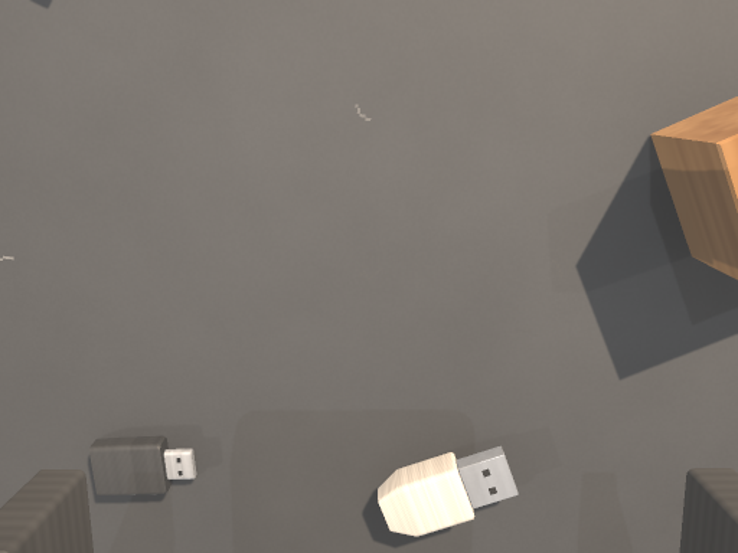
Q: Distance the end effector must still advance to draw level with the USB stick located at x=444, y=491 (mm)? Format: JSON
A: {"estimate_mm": 48}
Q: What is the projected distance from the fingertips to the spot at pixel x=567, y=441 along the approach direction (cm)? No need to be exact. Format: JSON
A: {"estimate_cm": 6}
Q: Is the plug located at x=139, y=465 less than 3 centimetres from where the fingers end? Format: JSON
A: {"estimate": false}
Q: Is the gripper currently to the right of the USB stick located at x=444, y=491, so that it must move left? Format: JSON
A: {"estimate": false}
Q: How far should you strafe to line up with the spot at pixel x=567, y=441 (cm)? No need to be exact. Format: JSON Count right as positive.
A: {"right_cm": 5}
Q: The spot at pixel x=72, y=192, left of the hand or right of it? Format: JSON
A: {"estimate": "left"}
